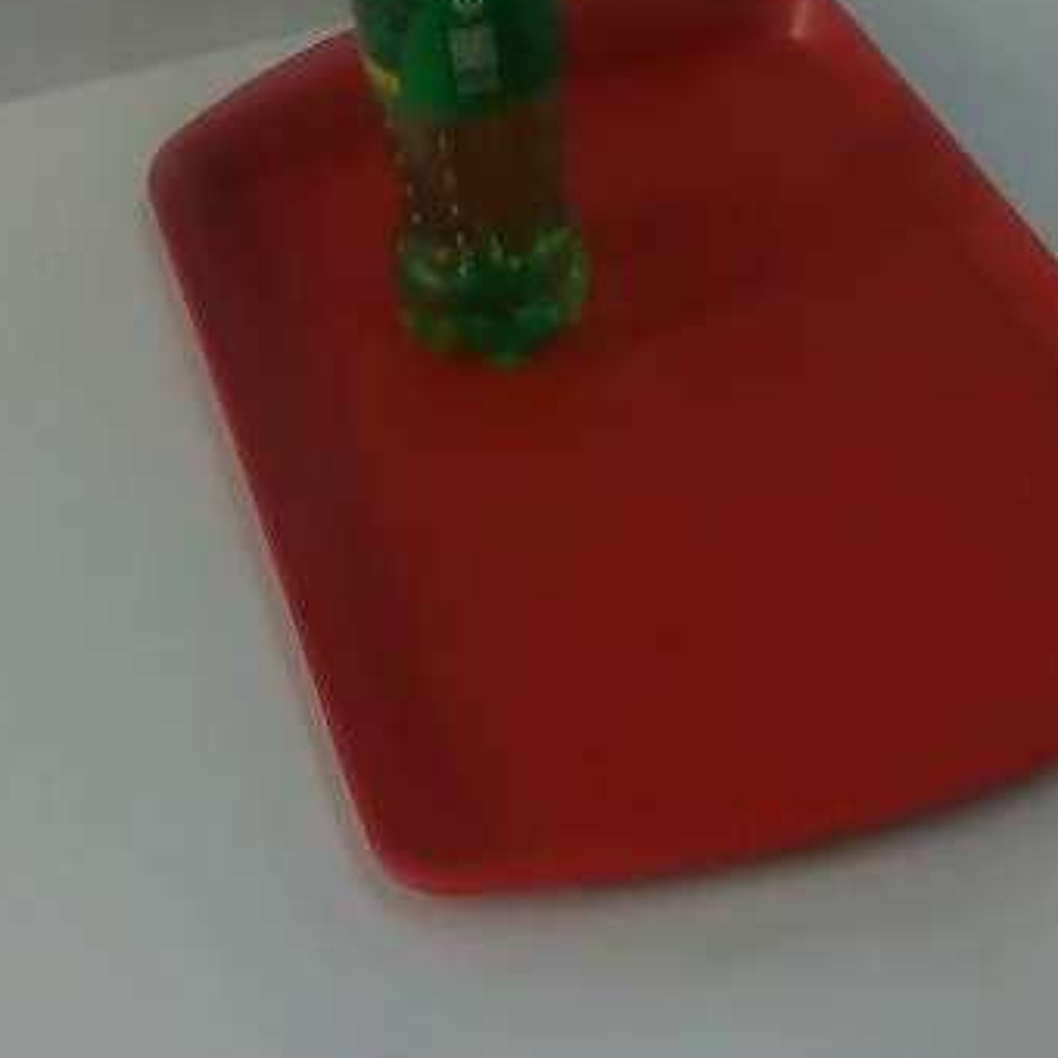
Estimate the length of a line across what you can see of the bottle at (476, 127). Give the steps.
Physical span ≈ 4.9 cm
Endpoints: (387, 135), (560, 121)
Span in the image = √((560 − 387)² + (135 − 121)²) = 174 px
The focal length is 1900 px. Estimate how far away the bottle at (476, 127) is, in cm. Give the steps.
Depth = focal length × physical span ÷ span in the image = 1900 × 4.9 ÷ 174 = 53.5 cm
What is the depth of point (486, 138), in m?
0.532
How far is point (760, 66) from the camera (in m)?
0.687
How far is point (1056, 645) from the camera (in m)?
0.506
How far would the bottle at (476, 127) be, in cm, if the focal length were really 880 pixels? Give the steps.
Depth = focal length × physical span ÷ span in the image = 880 × 4.9 ÷ 174 = 24.8 cm
